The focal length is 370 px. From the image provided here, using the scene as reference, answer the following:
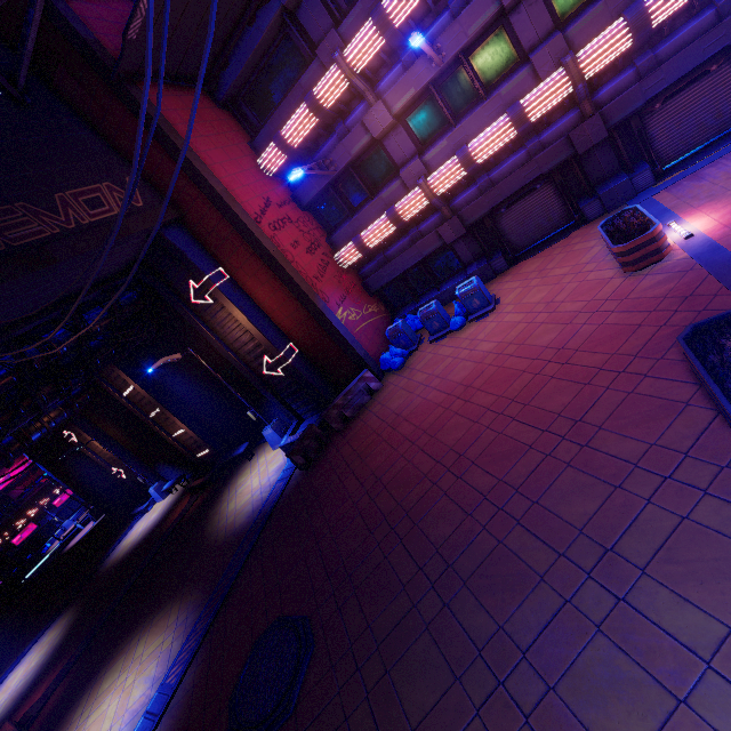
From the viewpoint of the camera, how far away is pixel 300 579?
28.5 ft

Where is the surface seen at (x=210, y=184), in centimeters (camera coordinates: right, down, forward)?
(-501, -586, 1184)

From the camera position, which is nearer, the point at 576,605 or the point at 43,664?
the point at 576,605

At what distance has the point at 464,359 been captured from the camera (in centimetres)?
1149

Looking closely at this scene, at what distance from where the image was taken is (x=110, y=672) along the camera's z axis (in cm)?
1137

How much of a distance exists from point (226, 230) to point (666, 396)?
13.1 metres

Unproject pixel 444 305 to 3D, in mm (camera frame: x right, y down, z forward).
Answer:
(3546, -2679, 16328)

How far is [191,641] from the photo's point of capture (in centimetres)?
960

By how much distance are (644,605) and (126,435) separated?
26790 millimetres

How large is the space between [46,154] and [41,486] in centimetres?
3749

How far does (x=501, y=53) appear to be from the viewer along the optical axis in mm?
11570

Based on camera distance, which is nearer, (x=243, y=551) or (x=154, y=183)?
(x=243, y=551)

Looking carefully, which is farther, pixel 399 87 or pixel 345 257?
pixel 345 257

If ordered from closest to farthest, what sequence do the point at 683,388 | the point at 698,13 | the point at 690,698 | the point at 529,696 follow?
the point at 690,698, the point at 529,696, the point at 683,388, the point at 698,13

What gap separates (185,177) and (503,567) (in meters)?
14.0

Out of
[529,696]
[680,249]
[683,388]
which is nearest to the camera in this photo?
[529,696]

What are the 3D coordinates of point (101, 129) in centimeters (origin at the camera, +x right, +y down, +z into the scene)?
(-870, -776, 1202)

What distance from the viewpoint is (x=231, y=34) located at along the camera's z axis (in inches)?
494

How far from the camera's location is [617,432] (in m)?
6.14

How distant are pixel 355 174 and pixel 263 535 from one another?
13.5 meters

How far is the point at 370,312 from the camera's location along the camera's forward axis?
16.4 m

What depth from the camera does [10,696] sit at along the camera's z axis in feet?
50.6

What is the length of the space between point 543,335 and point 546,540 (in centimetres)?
571
